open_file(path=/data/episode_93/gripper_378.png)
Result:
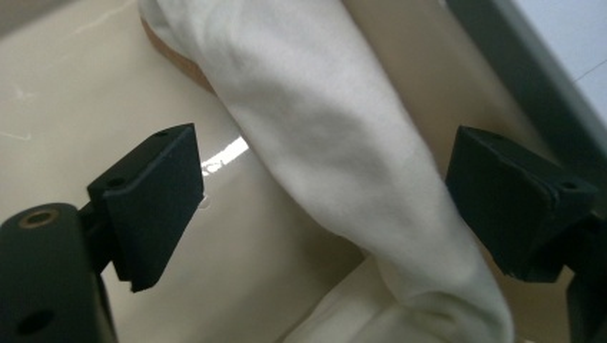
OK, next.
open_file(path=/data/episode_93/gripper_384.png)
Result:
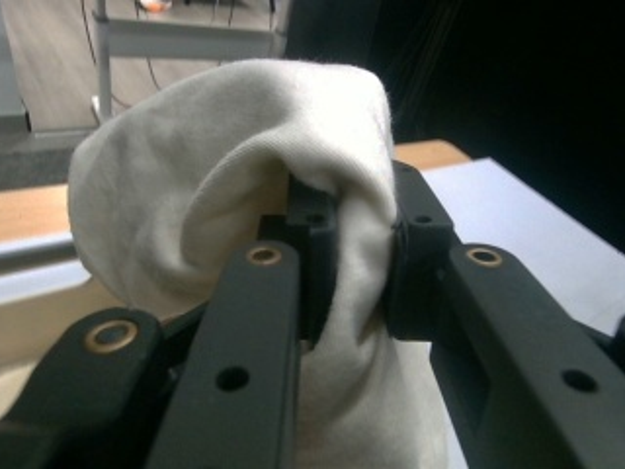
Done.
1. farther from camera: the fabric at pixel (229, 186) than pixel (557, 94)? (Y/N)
N
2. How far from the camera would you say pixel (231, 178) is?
3.8 inches
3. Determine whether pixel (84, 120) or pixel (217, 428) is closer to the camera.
pixel (217, 428)
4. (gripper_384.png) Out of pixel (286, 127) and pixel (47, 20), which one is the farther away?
pixel (47, 20)
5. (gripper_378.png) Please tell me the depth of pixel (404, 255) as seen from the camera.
3.4 inches
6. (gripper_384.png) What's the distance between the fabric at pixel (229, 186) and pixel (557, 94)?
54.1 inches
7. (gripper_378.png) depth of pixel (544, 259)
2.7 inches
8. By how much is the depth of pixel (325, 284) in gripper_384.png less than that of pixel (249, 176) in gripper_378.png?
2.6 inches
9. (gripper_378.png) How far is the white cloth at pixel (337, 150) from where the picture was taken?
3.7 inches
